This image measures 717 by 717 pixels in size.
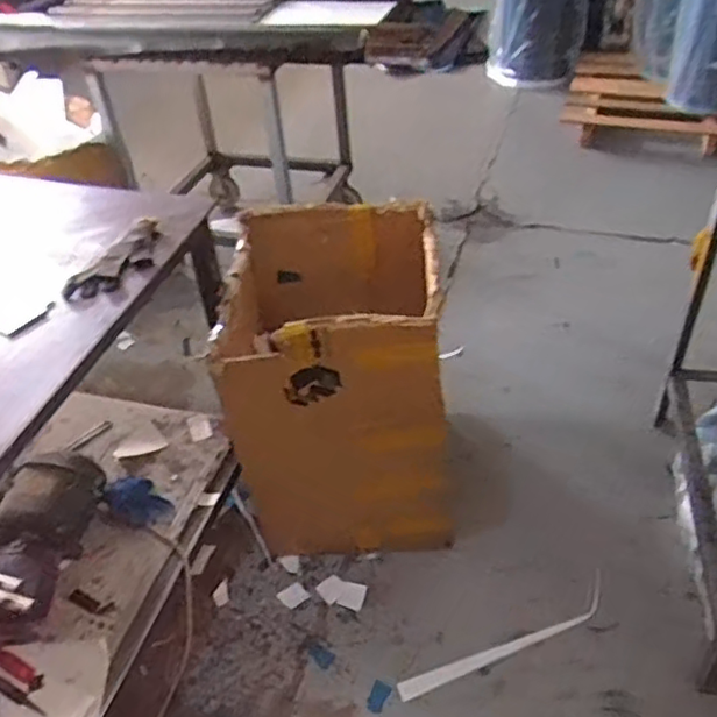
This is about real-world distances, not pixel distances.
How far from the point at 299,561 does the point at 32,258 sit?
87.7 centimetres

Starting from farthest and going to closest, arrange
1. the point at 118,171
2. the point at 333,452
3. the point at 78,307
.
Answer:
1. the point at 118,171
2. the point at 333,452
3. the point at 78,307

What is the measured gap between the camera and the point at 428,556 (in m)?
1.677

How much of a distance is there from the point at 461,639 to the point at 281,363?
69.4 centimetres

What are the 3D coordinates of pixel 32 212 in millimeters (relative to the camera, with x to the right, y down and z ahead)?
(-666, -298, 1497)

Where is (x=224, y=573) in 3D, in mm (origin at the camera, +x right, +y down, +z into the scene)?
(-308, 491, 1678)

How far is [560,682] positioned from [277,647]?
575mm

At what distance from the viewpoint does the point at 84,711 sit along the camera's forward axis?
127.2cm

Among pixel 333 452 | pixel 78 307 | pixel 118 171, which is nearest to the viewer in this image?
pixel 78 307

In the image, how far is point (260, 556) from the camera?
1.720 meters

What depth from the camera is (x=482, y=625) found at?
153.8 centimetres

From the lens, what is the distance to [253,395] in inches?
55.99

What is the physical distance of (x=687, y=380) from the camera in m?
1.811

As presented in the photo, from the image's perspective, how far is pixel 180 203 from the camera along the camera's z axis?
55.91 inches

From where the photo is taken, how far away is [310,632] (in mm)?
1559

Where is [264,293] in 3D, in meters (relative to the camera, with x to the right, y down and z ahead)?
(-0.229, -0.158, 1.794)

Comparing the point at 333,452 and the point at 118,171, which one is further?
the point at 118,171

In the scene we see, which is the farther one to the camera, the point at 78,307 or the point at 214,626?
the point at 214,626

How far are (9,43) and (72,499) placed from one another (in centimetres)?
170.8

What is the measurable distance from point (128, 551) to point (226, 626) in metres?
0.267

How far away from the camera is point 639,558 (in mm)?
1636

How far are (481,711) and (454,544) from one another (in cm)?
39.5
